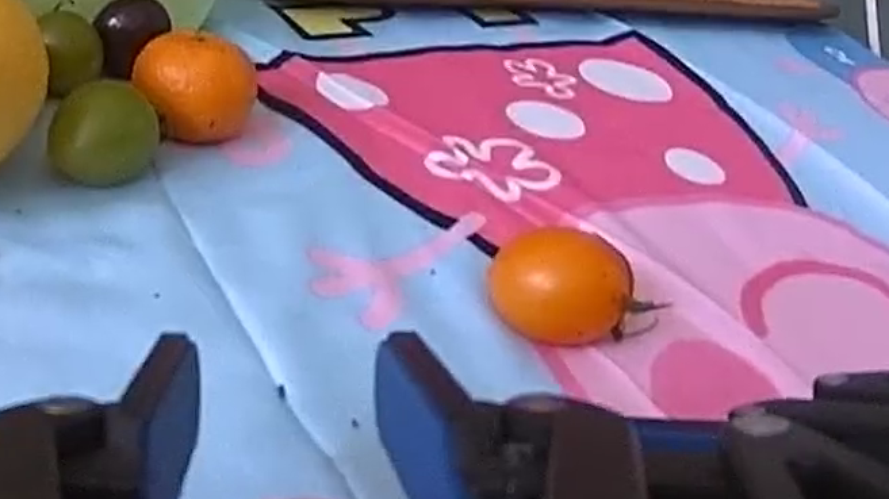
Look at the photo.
Q1. Using only one horizontal arrow key, which one, left or right, walks a crosshair from the mandarin @ (194,85) onto the orange tomato @ (559,284)? Format: JSON
A1. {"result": "right"}

Q2. If you stood in front of the camera, facing it, which way, left or right, would you turn your head to look straight at the dark tomato @ (133,25)? Format: JSON
A2. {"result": "right"}

Q3. Suppose you tipped the photo onto its side so its top edge faced right. Which of the orange tomato @ (559,284) or the mandarin @ (194,85) would sit nearer the right edge? Format: JSON
A3. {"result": "the mandarin"}

Q4. Seen from the camera, does reaching the orange tomato @ (559,284) from its right put the hand between the mandarin @ (194,85) and the orange tomato @ (559,284)? Format: JSON
A4. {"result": "no"}

